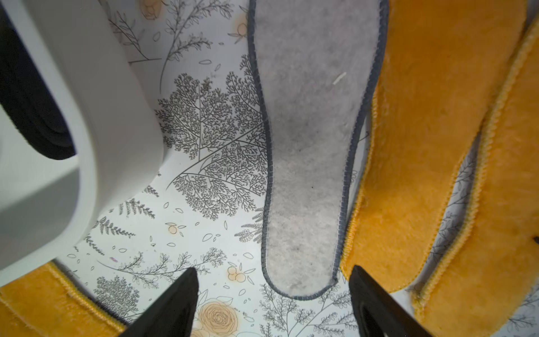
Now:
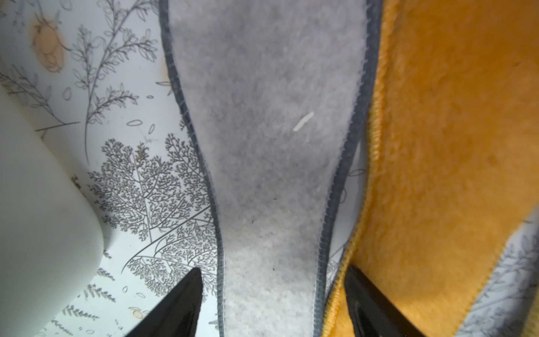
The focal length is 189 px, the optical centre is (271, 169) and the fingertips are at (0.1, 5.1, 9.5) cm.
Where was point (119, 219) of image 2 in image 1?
[176, 140]
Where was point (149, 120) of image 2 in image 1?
[217, 60]
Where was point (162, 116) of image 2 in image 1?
[227, 58]
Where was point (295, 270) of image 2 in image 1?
[327, 188]
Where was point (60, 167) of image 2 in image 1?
[141, 91]
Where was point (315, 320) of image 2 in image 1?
[339, 231]
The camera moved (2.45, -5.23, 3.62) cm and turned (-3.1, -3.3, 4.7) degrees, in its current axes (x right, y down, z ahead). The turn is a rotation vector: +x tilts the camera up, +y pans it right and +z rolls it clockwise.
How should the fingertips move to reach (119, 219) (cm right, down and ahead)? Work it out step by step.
In image 1: (176, 140)
Lens distortion: small
With the camera's turn undone = (176, 140) rotated by (3.1, 3.3, -4.7) degrees = (186, 138)
Shift in y = 138 - 219 = -81 px
Pixels from centre = 138 - 169 = -31 px
Depth = (focal length * move down - pixels from centre * move ahead) / shift = (189 * (-5.23) - (-31) * 3.62) / (-81) = (-988.47 - (-112.22)) / (-81) = -876.25 / (-81) = 10.8 cm
Right of the camera ~ -8.7 cm
Down from the camera ~ 2.6 cm
Offset = (right, down, depth) - fingertips = (-8.7, 2.6, 10.8) - (0.1, 5.1, 9.5) = (-8.8, -2.5, 1.3) cm
Between the fingers? no
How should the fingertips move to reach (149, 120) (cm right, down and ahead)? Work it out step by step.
In image 1: (217, 60)
Lens distortion: small
With the camera's turn undone = (217, 60) rotated by (3.1, 3.3, -4.7) degrees = (218, 52)
Shift in x = 218 - 149 = 69 px
Pixels from centre = 218 - 271 = -53 px
Depth = (focal length * move right - pixels from centre * move ahead) / shift = (189 * 2.45 - (-53) * 3.62) / 69 = (463.05 - (-191.86)) / 69 = 654.91 / 69 = 9.5 cm
Right of the camera ~ -6.2 cm
Down from the camera ~ -2.3 cm
Offset = (right, down, depth) - fingertips = (-6.2, -2.3, 9.5) - (0.1, 5.1, 9.5) = (-6.3, -7.4, 0.0) cm
Between the fingers? no
